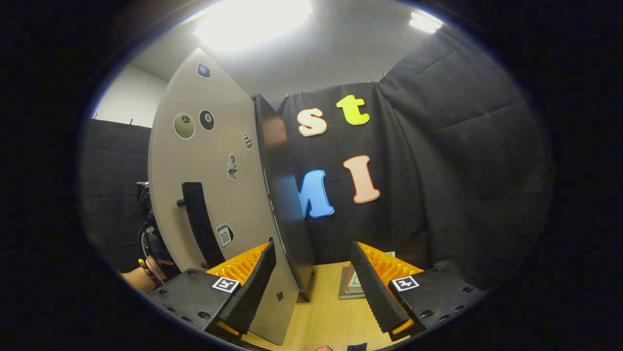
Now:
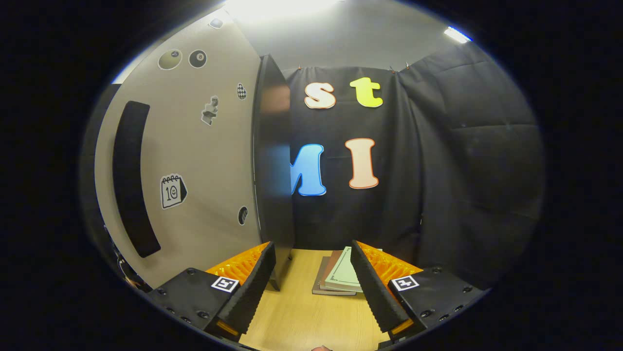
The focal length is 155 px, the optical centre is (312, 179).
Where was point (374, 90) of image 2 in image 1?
[359, 107]
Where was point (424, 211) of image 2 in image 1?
[427, 211]
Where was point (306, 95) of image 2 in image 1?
[299, 124]
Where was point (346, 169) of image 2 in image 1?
[348, 187]
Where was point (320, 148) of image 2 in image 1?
[322, 172]
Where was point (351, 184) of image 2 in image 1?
[355, 200]
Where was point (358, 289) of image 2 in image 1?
hidden
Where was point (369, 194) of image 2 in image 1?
[373, 206]
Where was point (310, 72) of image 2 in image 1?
[297, 99]
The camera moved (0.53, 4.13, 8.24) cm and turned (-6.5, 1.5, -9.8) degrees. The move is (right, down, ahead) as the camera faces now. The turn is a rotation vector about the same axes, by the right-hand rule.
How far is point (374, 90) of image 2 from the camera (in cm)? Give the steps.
Match in image 1: (359, 107)
Lens distortion: too large to triangulate
Estimated depth ≈ 73.3 cm
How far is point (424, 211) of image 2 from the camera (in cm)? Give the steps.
Match in image 1: (427, 211)
Lens distortion: too large to triangulate
Estimated depth ≈ 62.8 cm
